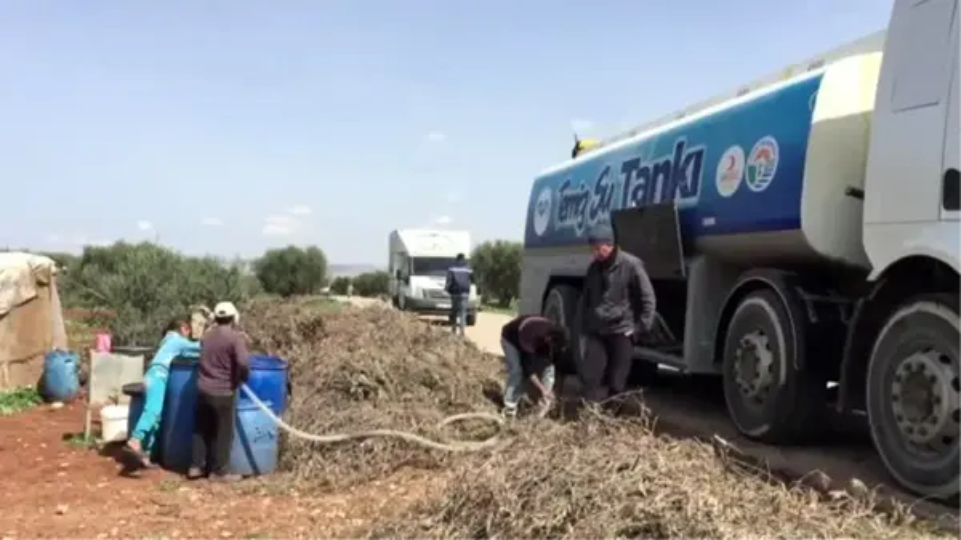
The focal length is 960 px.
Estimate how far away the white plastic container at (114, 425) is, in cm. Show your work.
Edge pixels: (114, 403), (114, 441)
True span ≈ 31.6 cm
Apparent span = 441 − 403 = 38 px
Depth = focal length × true span / apparent span = 960 × 31.6 / 38 = 798.3 cm
